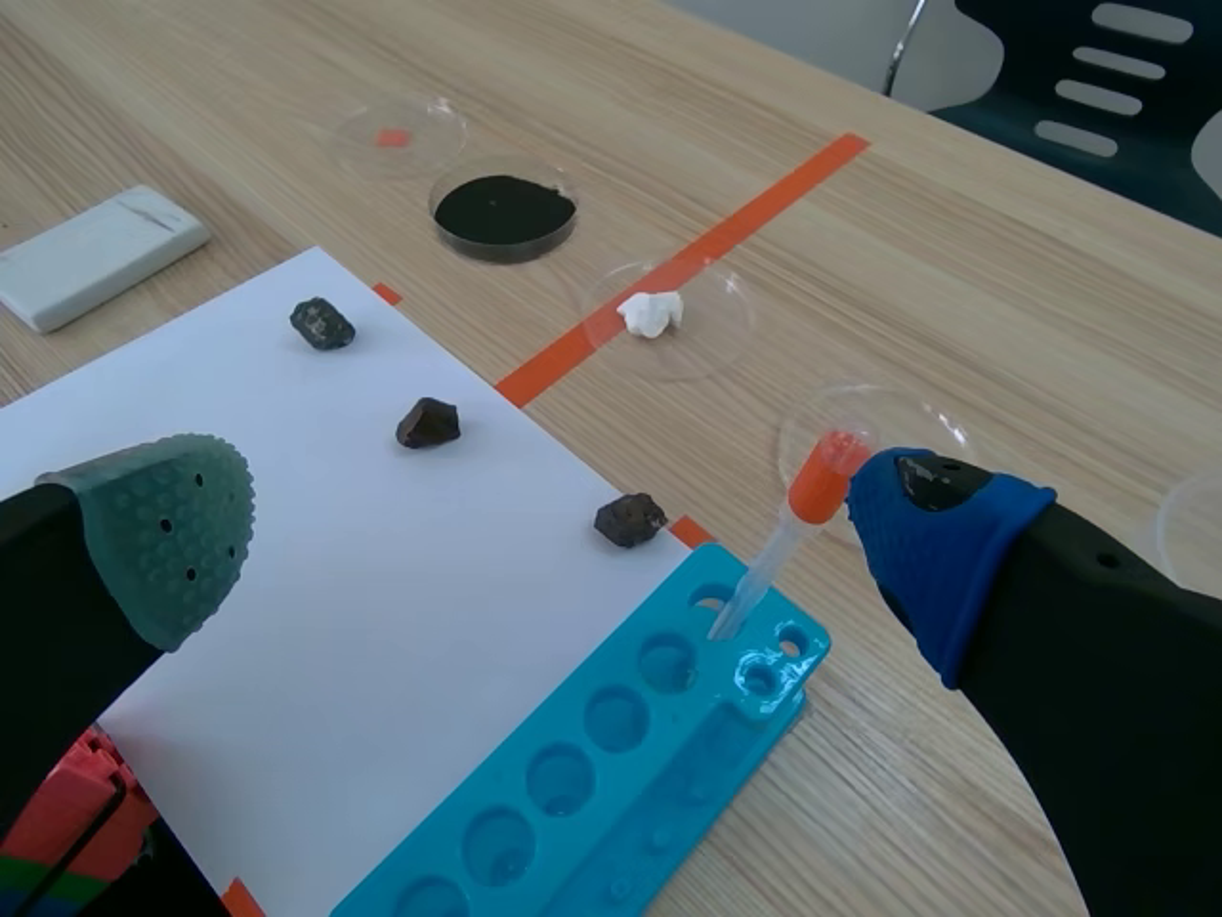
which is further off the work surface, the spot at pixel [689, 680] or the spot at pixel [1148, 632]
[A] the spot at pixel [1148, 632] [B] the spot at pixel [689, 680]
[A]
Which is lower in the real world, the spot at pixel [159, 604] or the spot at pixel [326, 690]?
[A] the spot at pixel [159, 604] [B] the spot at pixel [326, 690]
[B]
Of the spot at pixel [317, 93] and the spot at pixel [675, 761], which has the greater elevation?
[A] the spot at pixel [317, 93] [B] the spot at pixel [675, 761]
[B]
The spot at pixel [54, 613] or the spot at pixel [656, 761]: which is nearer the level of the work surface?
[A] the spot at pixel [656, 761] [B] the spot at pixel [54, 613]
[A]
